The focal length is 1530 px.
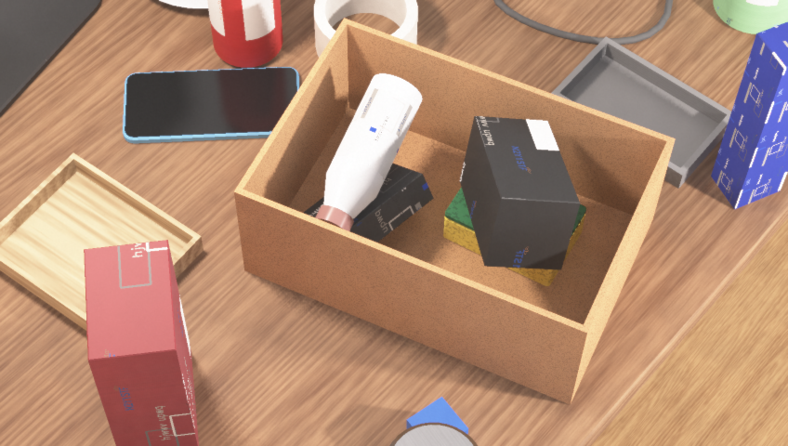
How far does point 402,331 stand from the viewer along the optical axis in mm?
1276

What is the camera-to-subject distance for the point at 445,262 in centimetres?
131.9

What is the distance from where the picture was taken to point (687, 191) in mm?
1366

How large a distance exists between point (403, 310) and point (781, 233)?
1221mm

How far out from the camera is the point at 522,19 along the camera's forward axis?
1.47m

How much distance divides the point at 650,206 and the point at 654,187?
43mm

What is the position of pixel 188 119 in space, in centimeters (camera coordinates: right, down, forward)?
(-18.7, -9.4, 139.4)

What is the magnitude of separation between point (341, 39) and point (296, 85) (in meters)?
0.12

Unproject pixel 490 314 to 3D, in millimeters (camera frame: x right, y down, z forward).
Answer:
(75, 71, 1191)

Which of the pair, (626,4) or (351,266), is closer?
(351,266)

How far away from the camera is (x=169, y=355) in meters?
1.08

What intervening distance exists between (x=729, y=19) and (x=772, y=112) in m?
0.24

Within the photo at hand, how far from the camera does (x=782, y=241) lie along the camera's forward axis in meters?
2.31

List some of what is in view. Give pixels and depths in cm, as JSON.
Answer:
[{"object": "phone", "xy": [206, 104], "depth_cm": 140.4}]

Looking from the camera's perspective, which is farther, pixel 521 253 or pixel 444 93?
pixel 444 93

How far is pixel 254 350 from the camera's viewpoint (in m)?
1.27

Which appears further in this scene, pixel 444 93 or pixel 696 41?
pixel 696 41

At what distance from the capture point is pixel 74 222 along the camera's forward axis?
52.66 inches
